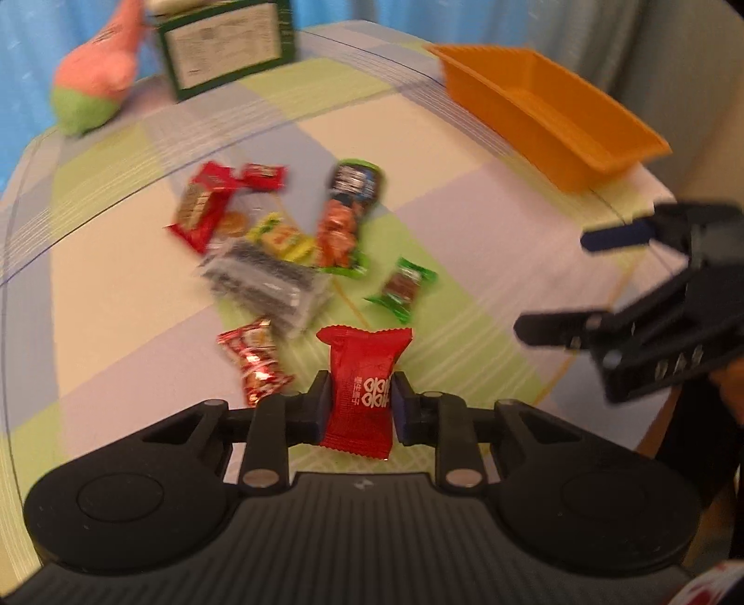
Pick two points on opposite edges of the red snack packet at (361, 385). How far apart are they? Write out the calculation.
True span ≈ 5.8 cm
Edges: (359, 455), (364, 330)
Span in pixels = √((364 - 359)² + (455 - 330)²) = 125 px
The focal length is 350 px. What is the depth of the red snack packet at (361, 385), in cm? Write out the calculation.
Depth = focal length × true span / span in pixels = 350 × 5.8 / 125 = 16.2 cm
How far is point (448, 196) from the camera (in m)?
0.281
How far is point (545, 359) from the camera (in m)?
0.202
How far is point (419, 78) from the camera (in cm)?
41.6
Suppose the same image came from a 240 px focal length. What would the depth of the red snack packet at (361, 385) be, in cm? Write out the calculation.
Depth = focal length × true span / span in pixels = 240 × 5.8 / 125 = 11.1 cm
